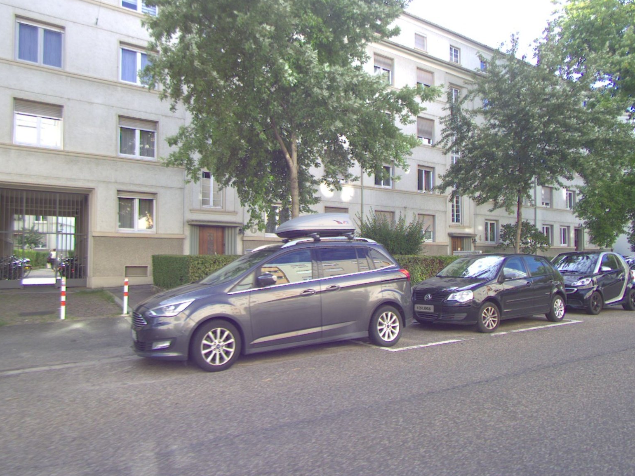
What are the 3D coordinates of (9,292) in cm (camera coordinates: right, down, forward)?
(-1029, 174, 1289)

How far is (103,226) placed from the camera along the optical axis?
1582cm

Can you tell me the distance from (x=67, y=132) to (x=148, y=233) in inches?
189

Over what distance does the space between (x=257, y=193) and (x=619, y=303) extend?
10433mm

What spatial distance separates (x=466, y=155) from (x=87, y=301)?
14.5m

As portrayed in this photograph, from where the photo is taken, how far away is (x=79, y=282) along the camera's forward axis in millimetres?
15826

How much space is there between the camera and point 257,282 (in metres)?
5.31

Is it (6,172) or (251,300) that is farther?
(6,172)

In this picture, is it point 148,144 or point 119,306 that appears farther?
point 148,144

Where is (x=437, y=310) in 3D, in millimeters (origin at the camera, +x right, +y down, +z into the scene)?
(2209, 1295, 7696)

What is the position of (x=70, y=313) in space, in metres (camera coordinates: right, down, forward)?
(-5.72, 1.69, 9.05)

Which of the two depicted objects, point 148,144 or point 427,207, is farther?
point 427,207

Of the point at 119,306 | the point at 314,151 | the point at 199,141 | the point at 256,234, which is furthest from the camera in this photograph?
the point at 256,234

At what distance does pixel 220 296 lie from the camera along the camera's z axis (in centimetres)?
507

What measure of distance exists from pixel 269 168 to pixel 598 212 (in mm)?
20544

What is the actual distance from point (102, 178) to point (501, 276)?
14791 millimetres

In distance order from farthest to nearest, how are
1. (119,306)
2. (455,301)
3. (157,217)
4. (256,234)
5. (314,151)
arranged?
(256,234) > (157,217) > (314,151) > (119,306) > (455,301)

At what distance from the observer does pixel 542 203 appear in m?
34.8

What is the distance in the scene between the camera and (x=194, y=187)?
59.6 ft

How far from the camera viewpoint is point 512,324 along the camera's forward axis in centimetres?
816

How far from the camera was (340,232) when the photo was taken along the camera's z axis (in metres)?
6.70

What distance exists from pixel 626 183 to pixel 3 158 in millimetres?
30385

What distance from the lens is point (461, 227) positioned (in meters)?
28.6
